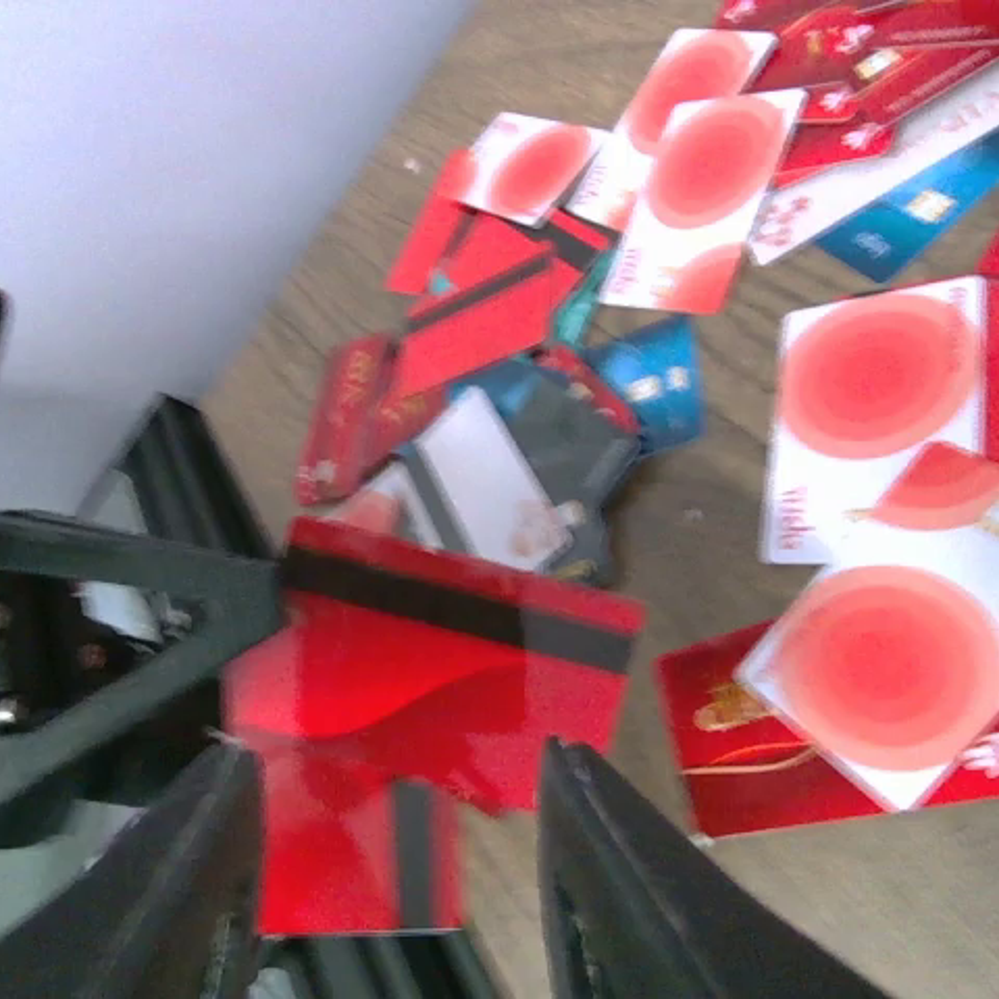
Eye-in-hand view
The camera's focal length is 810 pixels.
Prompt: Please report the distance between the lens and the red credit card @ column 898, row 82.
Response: 26cm.

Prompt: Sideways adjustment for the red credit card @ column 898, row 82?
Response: 16cm right.

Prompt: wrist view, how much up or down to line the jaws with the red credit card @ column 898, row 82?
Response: 8cm up.

